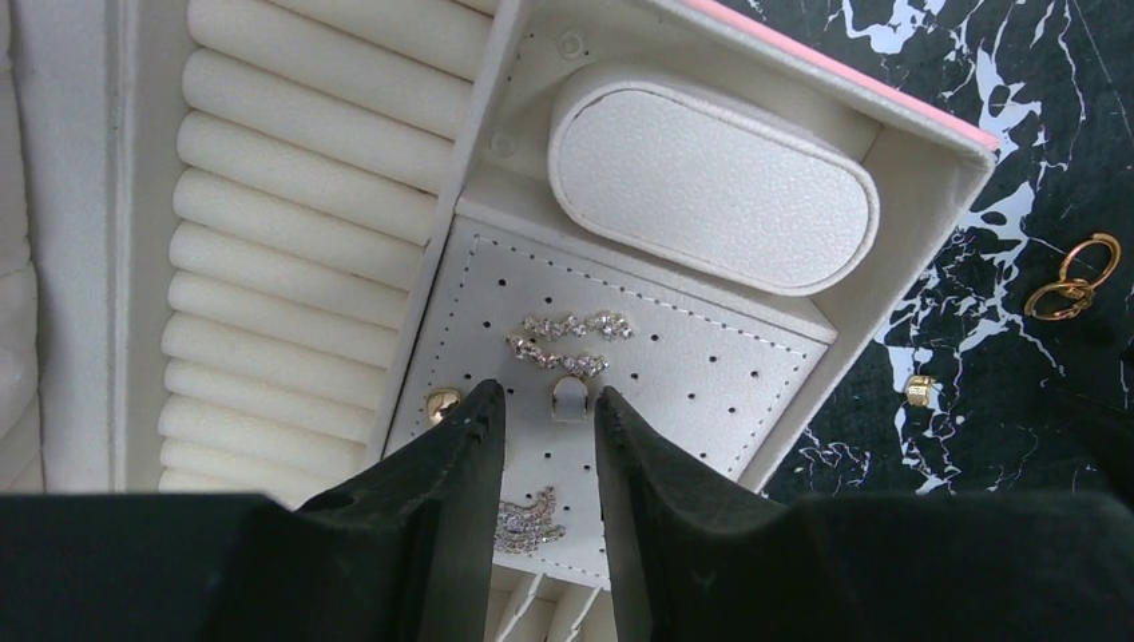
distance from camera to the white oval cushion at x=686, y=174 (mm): 116
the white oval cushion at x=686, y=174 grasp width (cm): 3.4
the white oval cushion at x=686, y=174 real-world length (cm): 7.1
